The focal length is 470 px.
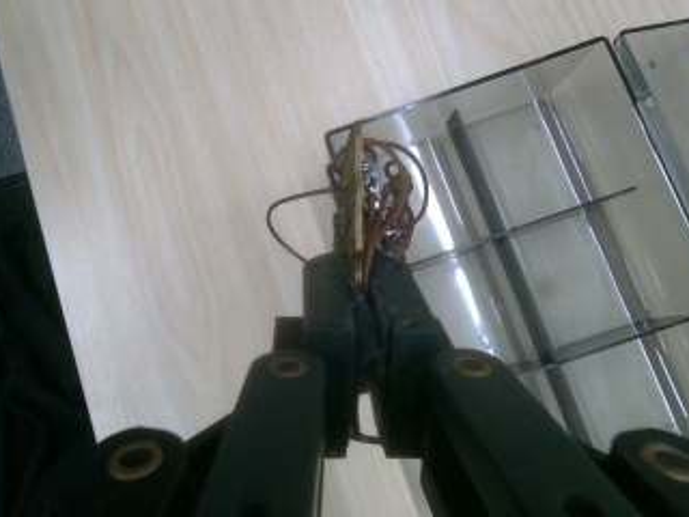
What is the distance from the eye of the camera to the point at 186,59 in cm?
24.4

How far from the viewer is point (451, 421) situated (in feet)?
0.204

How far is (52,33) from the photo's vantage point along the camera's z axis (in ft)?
0.809

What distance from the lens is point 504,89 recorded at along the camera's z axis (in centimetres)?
22.0

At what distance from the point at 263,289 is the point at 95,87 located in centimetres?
14.5

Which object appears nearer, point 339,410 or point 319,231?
point 339,410

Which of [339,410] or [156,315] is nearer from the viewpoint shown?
[339,410]

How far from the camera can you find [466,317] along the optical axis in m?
0.228

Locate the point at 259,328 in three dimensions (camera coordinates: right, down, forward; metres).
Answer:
(-0.042, 0.034, 0.228)

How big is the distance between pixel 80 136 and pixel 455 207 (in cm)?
20.0

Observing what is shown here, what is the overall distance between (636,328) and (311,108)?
187 mm

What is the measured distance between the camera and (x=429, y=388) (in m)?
0.071

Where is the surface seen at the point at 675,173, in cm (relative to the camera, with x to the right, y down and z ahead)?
(15.8, -4.1, 23.7)

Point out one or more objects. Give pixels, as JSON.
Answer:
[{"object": "clear compartment box", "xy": [500, 268]}]

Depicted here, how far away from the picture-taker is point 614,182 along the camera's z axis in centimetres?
23.6

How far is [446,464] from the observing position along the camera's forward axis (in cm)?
6.4

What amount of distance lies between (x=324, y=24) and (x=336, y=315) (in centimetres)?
21.3
